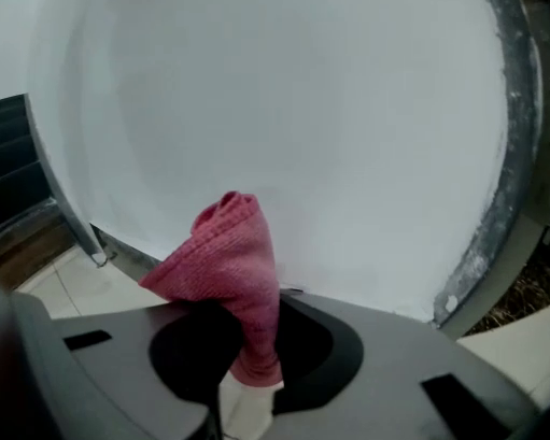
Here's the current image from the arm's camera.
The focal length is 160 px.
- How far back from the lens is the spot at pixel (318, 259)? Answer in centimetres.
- 13.1 centimetres from the camera.
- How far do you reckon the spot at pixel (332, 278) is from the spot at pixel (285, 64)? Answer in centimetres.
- roughly 16.0 centimetres
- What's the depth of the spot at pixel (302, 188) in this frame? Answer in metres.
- Roughly 0.110 metres.
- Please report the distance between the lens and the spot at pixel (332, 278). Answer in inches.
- Its depth is about 5.3 inches.
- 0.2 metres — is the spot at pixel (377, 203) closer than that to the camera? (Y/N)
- Y
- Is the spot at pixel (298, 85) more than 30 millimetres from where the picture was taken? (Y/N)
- Y
